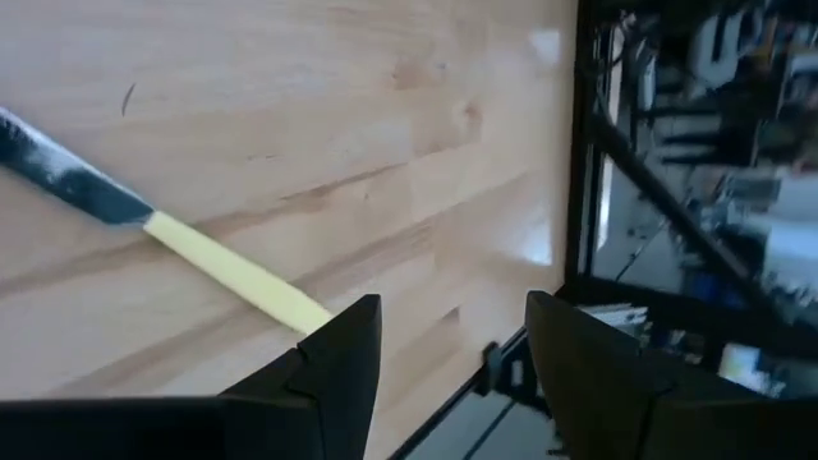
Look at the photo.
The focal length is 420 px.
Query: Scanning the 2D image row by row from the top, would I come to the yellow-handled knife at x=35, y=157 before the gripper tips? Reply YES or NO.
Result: YES
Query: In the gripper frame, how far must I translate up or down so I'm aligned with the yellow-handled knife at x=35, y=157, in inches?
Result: up: 1.3 inches
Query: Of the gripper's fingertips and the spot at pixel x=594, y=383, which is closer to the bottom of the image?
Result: the spot at pixel x=594, y=383
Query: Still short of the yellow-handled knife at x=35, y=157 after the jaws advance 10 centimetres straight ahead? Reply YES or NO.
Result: NO
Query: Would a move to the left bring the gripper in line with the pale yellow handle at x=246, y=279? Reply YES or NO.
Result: YES
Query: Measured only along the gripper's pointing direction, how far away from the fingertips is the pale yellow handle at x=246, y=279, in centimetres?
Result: 8.2 centimetres
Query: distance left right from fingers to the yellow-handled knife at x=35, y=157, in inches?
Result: left: 5.4 inches
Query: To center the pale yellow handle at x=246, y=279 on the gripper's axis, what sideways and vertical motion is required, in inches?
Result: left: 3.6 inches, down: 1.3 inches
